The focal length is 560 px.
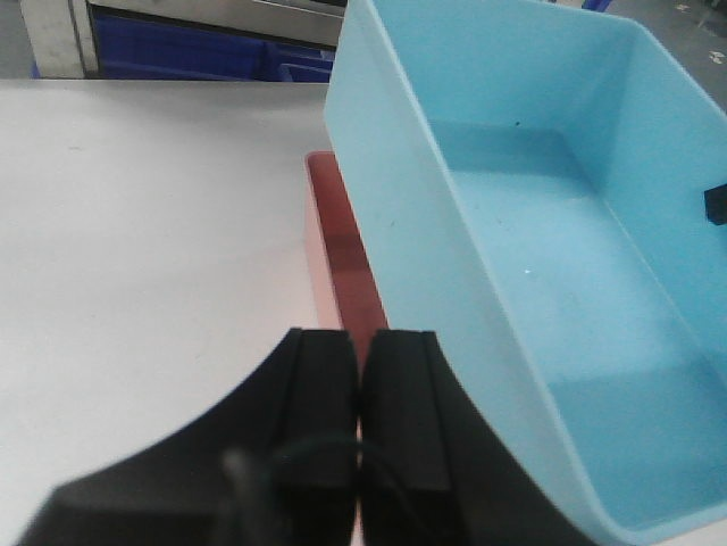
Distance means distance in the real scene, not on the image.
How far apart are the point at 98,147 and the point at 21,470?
1.140 feet

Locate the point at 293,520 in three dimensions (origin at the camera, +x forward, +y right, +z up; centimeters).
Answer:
(6.6, -0.7, -3.2)

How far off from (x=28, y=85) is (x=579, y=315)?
64.4 centimetres

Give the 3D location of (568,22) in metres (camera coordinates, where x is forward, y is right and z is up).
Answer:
(0.371, 0.144, 0.148)

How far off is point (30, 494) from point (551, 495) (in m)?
0.350

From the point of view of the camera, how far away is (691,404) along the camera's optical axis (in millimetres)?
316

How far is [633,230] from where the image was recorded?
1.259 feet

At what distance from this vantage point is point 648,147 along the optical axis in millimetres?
370

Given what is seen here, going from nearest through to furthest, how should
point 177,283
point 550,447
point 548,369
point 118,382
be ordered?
point 550,447, point 548,369, point 118,382, point 177,283

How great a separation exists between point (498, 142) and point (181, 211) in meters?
0.323

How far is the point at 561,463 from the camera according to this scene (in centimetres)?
16.7

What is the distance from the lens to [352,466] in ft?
0.233

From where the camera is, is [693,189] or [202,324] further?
[202,324]

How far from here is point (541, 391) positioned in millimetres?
171

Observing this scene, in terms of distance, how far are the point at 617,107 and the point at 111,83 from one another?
566mm

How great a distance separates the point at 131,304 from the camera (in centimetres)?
48.4

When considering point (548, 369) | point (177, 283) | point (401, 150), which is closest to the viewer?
point (401, 150)

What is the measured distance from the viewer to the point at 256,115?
68.8 centimetres

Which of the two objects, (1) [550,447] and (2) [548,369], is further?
(2) [548,369]

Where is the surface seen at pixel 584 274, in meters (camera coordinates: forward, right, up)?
(0.352, 0.147, -0.017)

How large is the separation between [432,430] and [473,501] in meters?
0.015

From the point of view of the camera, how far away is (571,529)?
0.061 meters
